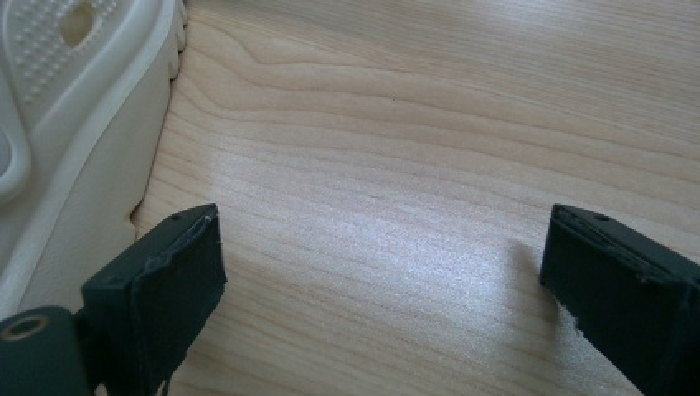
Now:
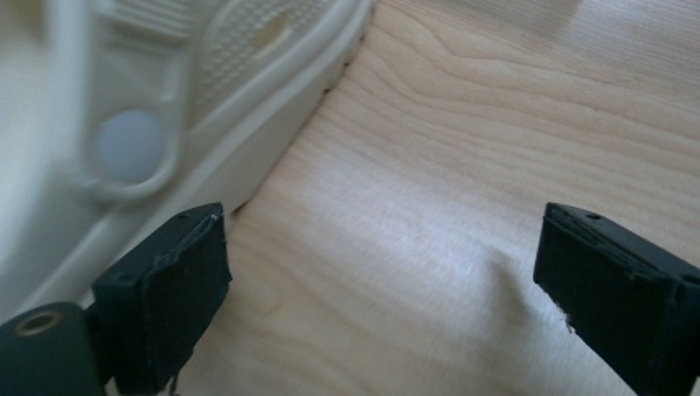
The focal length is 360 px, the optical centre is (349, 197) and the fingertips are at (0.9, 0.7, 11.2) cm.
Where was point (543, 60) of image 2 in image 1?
[347, 57]
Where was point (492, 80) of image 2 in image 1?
[296, 83]
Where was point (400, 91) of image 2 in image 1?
[203, 109]
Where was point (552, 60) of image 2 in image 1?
[354, 55]
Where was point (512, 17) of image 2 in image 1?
[319, 19]
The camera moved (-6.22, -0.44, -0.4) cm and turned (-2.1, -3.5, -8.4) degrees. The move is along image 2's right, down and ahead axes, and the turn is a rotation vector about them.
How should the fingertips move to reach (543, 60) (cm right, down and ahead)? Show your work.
Same point in image 1: (347, 57)
Lens distortion: small
Without the rotation = (347, 57) rotated by (2.1, 3.5, 8.4) degrees = (391, 44)
Shift in x = 391 - 543 = -152 px
Pixels from centre = 391 - 349 = 42 px
Depth = (focal length * move right - pixels from centre * move ahead) / shift = (360 * (-6.22) - 42 * (-0.4)) / (-152) = (-2239.2 - (-16.8)) / (-152) = -2222.4 / (-152) = 14.6 cm
Right of the camera = (x - centre x) * depth / focal length = (543 - 349) * 14.6 / 360 = 7.9 cm
Down from the camera = (y - centre y) * depth / focal length = (60 - 197) * 14.6 / 360 = -5.6 cm
From the fingertips = (right, down, depth) - fingertips = (7.9, -5.6, 14.6) - (0.9, 0.7, 11.2) = (7.0, -6.3, 3.4) cm
If I closed now, would that point be between the fingertips? no
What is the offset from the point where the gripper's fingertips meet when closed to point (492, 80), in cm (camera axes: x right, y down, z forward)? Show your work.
Same point in image 1: (296, 83)
Lens distortion: small
Without the rotation = (296, 83) rotated by (2.1, 3.5, 8.4) degrees = (336, 64)
Shift in x = 336 - 492 = -156 px
Pixels from centre = 336 - 349 = -13 px
Depth = (focal length * move right - pixels from centre * move ahead) / shift = (360 * (-6.22) - (-13) * (-0.4)) / (-156) = (-2239.2 - 5.2) / (-156) = -2244.4 / (-156) = 14.4 cm
Right of the camera = (x - centre x) * depth / focal length = (492 - 349) * 14.4 / 360 = 5.7 cm
Down from the camera = (y - centre y) * depth / focal length = (80 - 197) * 14.4 / 360 = -4.7 cm
From the fingertips = (right, down, depth) - fingertips = (5.7, -4.7, 14.4) - (0.9, 0.7, 11.2) = (4.8, -5.4, 3.2) cm
If I closed now, would that point be between the fingertips? no
